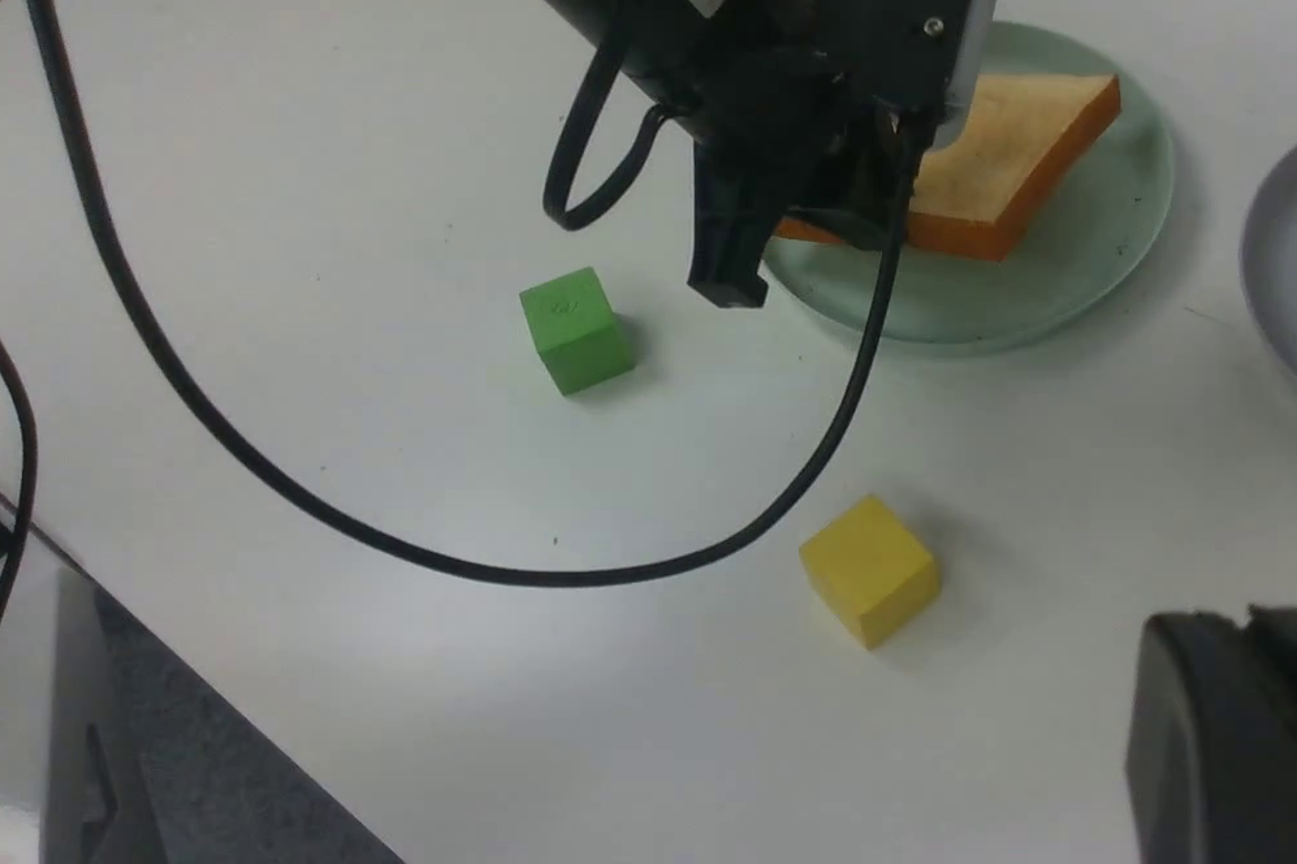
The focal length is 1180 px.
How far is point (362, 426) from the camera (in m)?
0.530
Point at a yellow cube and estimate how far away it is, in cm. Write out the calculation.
Pixel: (872, 569)
Opposite edges: (832, 523), (910, 617)
Apparent size = √((910 - 832)² + (617 - 523)²) = 122 px
True size ≈ 4.4 cm
Distance = focal length · true size / apparent size = 1180 · 4.4 / 122 = 42.6 cm
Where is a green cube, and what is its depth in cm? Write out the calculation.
Pixel: (583, 345)
Opposite edges: (552, 281), (599, 382)
Apparent size = √((599 - 552)² + (382 - 281)²) = 111 px
True size ≈ 4.8 cm
Distance = focal length · true size / apparent size = 1180 · 4.8 / 111 = 51.0 cm
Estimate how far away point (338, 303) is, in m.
0.571
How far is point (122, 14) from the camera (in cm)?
73.1
